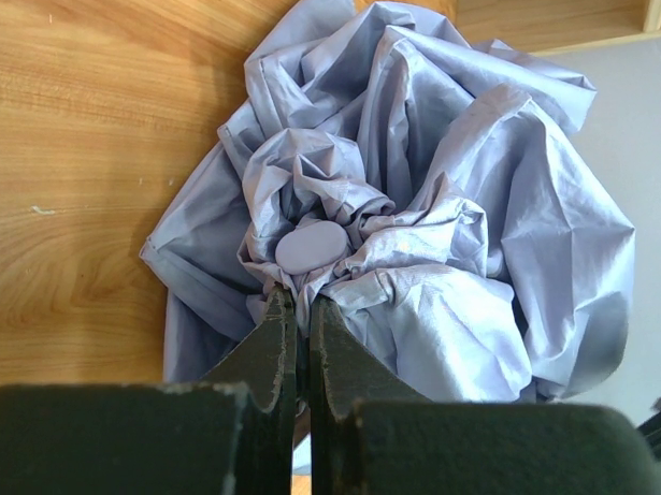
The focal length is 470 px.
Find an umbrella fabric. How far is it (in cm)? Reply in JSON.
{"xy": [392, 137], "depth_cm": 17.7}
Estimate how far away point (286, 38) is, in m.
0.22
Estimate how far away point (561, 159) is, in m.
0.17
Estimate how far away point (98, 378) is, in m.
0.15
